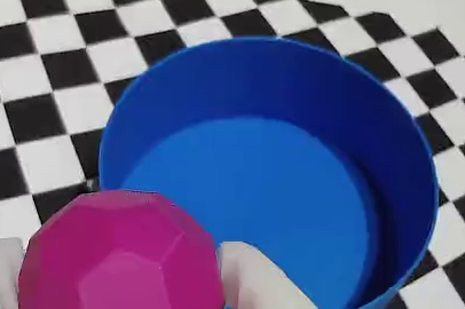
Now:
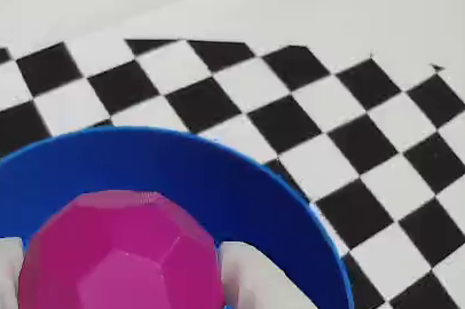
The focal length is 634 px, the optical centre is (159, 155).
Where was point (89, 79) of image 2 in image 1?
[222, 18]
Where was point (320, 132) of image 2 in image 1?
[399, 76]
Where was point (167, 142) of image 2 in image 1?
[298, 54]
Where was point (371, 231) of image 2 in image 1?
[435, 150]
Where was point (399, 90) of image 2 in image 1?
[458, 55]
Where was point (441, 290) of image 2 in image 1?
out of view
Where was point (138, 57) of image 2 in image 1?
[259, 7]
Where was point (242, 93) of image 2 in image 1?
[340, 41]
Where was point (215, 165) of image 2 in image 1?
[332, 75]
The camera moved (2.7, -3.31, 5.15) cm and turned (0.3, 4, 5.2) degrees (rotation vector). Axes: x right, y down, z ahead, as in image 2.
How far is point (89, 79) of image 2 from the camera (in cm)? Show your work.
Same point in image 1: (222, 18)
Lens distortion: small
Corrected for the turn = (222, 18) rotated by (-0.3, -4, -5.2) degrees = (165, 19)
Disparity in x = 165 - 89 = 76 px
Pixels from centre = 165 - 159 = 6 px
Depth = (focal length · move right - pixels from centre · move ahead) / disparity = (634 · 2.7 - 6 · 5.15) / 76 = (1711.8 - 30.9) / 76 = 1680.9 / 76 = 22.1 cm
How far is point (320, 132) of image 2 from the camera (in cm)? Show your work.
Same point in image 1: (399, 76)
Lens distortion: too large to triangulate
Depth ≈ 20.3 cm
